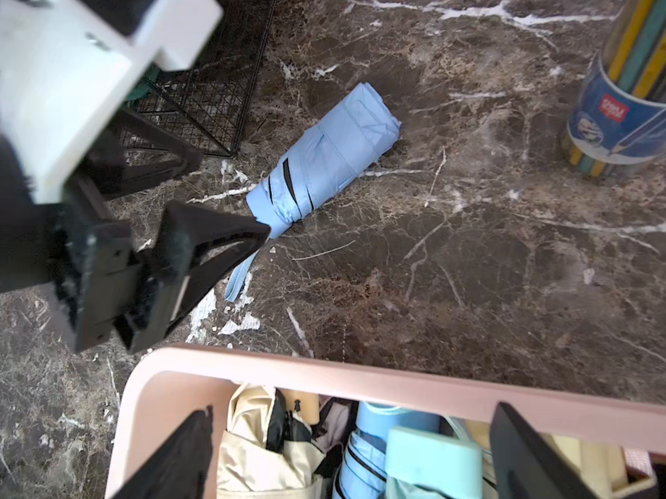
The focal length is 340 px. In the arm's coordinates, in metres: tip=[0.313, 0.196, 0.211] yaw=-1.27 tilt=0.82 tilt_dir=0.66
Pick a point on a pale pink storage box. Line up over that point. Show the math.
Pale pink storage box: pixel (376, 380)
Where the gripper would land: (390, 405)
Error right in the image ~ -0.005 m
Error up in the image ~ 0.010 m
Image right, in the arm's axes = (cos(yaw), sin(yaw)) = (cos(-1.27), sin(-1.27)) = (0.296, -0.955)
Image up, in the arm's axes = (-sin(yaw), cos(yaw)) = (0.955, 0.296)
Move = error right * image right + error up * image up = -0.005 * (0.296, -0.955) + 0.010 * (0.955, 0.296) = (0.008, 0.008) m
Target = tip + move = (0.313, 0.196) + (0.008, 0.008) = (0.321, 0.204) m
Length of the move = sqrt(0.008**2 + 0.008**2) = 0.011 m
Lined up before the move (within 0.02 m)? 0.011 < 0.02, so yes
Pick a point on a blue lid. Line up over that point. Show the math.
Blue lid: pixel (637, 106)
Where the gripper would land: (390, 405)
Error right in the image ~ 0.129 m
Error up in the image ~ 0.138 m
Image right, in the arm's axes = (cos(yaw), sin(yaw)) = (cos(-1.27), sin(-1.27)) = (0.296, -0.955)
Image up, in the arm's axes = (-sin(yaw), cos(yaw)) = (0.955, 0.296)
Move = error right * image right + error up * image up = 0.129 * (0.296, -0.955) + 0.138 * (0.955, 0.296) = (0.170, -0.082) m
Target = tip + move = (0.313, 0.196) + (0.170, -0.082) = (0.483, 0.114) m
Length of the move = sqrt(0.170**2 + (-0.082)**2) = 0.189 m
Lined up before the move (within 0.02 m)? 0.189 >= 0.02, so no
